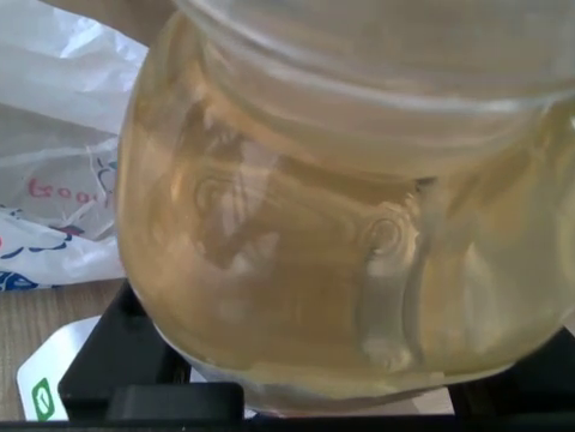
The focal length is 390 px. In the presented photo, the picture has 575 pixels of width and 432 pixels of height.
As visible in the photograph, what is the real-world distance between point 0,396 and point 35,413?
0.080ft

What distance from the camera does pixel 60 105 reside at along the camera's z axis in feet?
1.03

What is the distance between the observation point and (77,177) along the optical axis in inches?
12.26

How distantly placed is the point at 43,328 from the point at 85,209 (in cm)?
10.6

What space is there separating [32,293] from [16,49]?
19.2cm

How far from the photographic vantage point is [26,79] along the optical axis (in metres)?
0.29

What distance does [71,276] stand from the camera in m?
0.21

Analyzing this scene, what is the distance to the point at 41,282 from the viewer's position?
214mm

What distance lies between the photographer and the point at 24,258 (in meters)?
0.19

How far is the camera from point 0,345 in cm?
20.0

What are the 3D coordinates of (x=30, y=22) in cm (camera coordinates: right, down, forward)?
(-20.1, -15.1, 29.0)

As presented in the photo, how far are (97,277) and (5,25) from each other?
0.21 m

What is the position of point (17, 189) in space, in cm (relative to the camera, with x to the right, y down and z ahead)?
(-19.4, -1.9, 26.7)

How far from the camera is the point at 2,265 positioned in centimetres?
19.1

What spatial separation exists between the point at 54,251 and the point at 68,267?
12mm

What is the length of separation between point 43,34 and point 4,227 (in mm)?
199

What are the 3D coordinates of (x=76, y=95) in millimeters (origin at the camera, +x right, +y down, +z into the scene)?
(-181, -103, 322)

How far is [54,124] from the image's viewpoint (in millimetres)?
316
